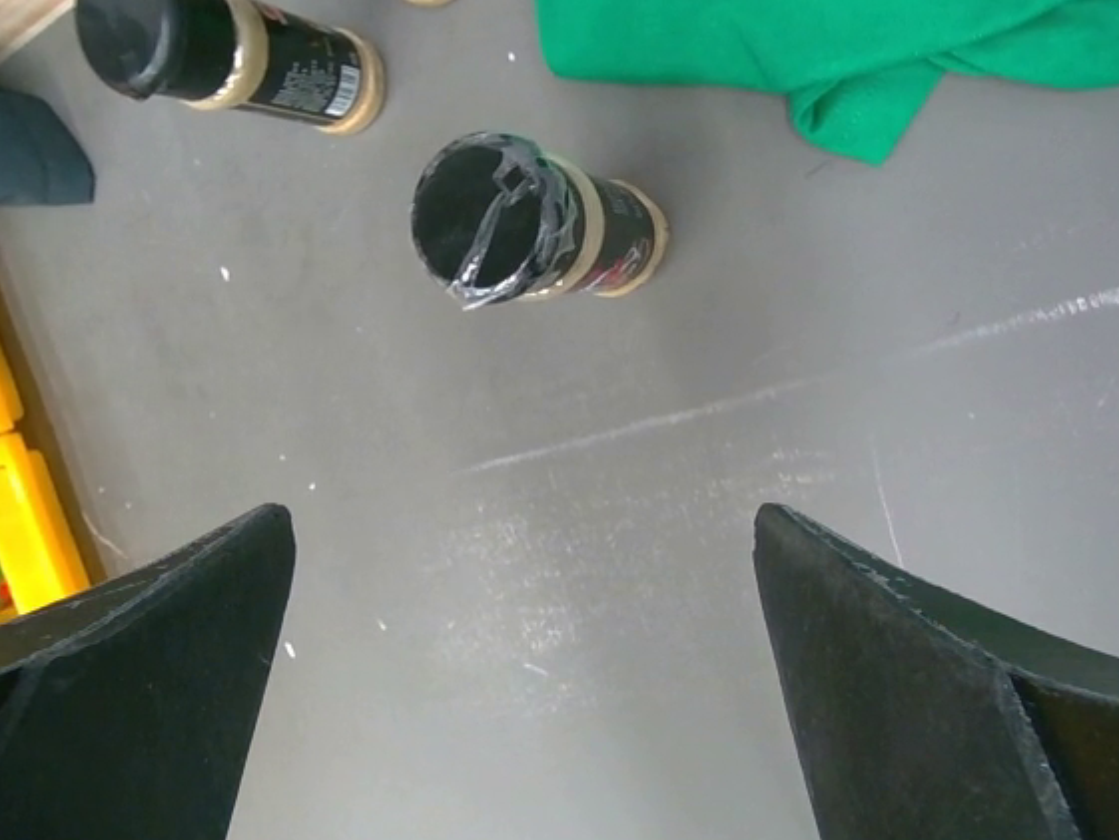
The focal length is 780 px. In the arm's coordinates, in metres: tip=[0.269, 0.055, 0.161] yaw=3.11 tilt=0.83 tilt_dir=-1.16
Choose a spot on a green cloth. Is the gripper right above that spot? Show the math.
Green cloth: at (836, 18)
Where the gripper would land: (702, 417)
Offset right in the picture ≈ 0.041 m
Offset up in the picture ≈ 0.124 m
Picture right, in the arm's axes = (cos(yaw), sin(yaw)) = (cos(3.11), sin(3.11)) = (-1.000, 0.032)
Picture up, in the arm's axes = (-sin(yaw), cos(yaw)) = (-0.032, -1.000)
Move = offset right × picture right + offset up × picture up = 0.041 × (-1.000, 0.032) + 0.124 × (-0.032, -1.000) = (-0.045, -0.123) m
Goal = tip + move = (0.269, 0.055) + (-0.045, -0.123) = (0.224, -0.068) m
Distance to move = √((-0.045)² + (-0.123)²) = 0.131 m
Lined up (within 0.02 m)? 0.131 ≥ 0.02, so no
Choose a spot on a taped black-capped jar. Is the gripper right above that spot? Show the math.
Taped black-capped jar: at (172, 32)
Where the gripper would land: (702, 417)
Offset right in the picture ≈ -0.128 m
Offset up in the picture ≈ 0.116 m
Picture right, in the arm's axes = (cos(yaw), sin(yaw)) = (cos(3.11), sin(3.11)) = (-1.000, 0.032)
Picture up, in the arm's axes = (-sin(yaw), cos(yaw)) = (-0.032, -1.000)
Move = offset right × picture right + offset up × picture up = -0.128 × (-1.000, 0.032) + 0.116 × (-0.032, -1.000) = (0.124, -0.120) m
Goal = tip + move = (0.269, 0.055) + (0.124, -0.120) = (0.393, -0.065) m
Distance to move = √(0.124² + (-0.120)²) = 0.173 m
Lined up (within 0.02 m)? 0.173 ≥ 0.02, so no
